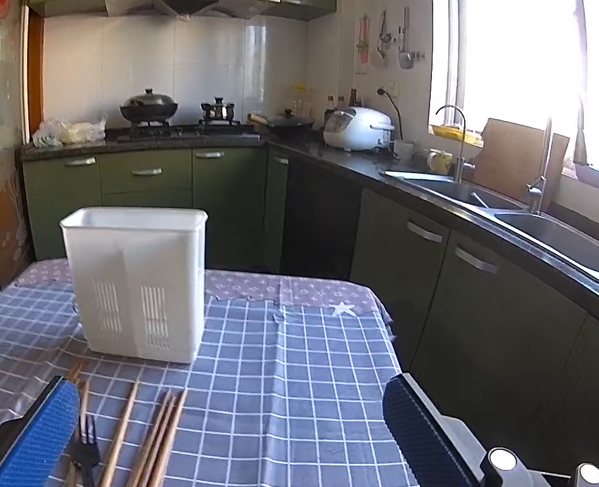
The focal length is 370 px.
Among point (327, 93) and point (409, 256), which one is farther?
point (327, 93)

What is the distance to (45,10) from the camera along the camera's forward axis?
144.4 cm

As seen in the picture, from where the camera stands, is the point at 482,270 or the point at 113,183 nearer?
the point at 482,270

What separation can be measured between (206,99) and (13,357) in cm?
217.4

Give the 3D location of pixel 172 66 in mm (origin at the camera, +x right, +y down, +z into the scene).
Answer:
(-732, -1121, 2054)

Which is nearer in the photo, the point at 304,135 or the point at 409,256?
the point at 409,256

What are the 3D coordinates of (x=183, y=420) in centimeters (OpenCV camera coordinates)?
(-10.2, 16.2, 30.4)

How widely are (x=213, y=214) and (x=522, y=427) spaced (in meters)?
1.719

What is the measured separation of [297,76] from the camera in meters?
2.407

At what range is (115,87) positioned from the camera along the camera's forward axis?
1.942 metres

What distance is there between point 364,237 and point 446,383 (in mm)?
531

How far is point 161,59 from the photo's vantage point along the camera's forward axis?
200.8 centimetres

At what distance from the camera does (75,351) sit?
1.198 ft

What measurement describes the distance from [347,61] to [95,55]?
59.40 inches

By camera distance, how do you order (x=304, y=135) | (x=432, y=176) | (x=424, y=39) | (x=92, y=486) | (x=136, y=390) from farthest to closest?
1. (x=304, y=135)
2. (x=424, y=39)
3. (x=432, y=176)
4. (x=136, y=390)
5. (x=92, y=486)

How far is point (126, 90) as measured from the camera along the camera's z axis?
1.975 metres

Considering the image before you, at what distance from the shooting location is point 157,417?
29.7 centimetres

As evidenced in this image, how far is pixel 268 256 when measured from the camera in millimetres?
2101

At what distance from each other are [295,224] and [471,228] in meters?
1.000

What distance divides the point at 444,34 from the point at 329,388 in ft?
5.632

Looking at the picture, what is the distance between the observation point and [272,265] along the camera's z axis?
6.702ft

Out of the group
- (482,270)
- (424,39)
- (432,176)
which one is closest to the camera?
(482,270)

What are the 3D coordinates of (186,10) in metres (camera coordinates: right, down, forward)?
(-0.562, -1.349, 1.767)
